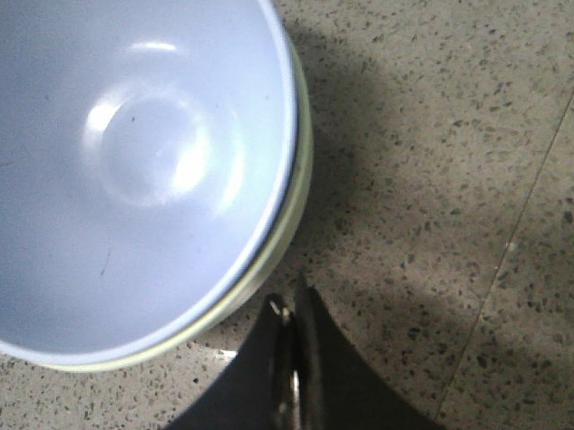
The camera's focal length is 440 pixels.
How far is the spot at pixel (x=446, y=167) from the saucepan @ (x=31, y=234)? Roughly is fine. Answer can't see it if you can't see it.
can't see it
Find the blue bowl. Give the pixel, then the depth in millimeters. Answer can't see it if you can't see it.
(x=143, y=161), 180 mm
